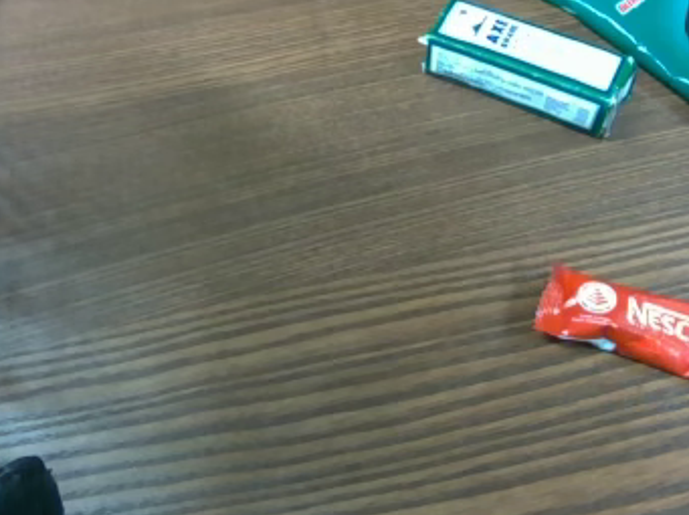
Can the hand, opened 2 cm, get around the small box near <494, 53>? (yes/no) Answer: no
